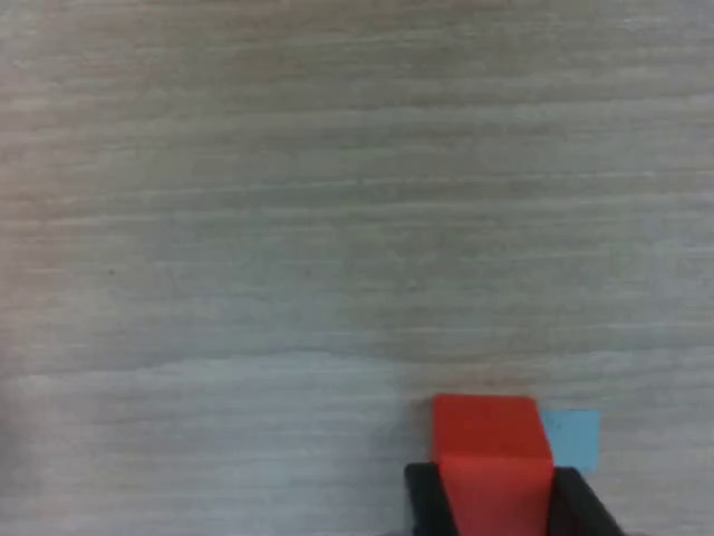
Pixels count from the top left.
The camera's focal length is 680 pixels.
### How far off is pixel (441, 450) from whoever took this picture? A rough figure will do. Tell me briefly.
Maybe 6 in.

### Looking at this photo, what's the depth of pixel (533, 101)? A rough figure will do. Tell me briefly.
6 in.

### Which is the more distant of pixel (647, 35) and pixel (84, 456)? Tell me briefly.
I think pixel (84, 456).

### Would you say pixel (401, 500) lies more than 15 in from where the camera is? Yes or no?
no

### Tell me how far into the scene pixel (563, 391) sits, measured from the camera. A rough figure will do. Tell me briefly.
Around 7 in.

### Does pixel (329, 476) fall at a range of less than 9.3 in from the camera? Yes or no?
yes

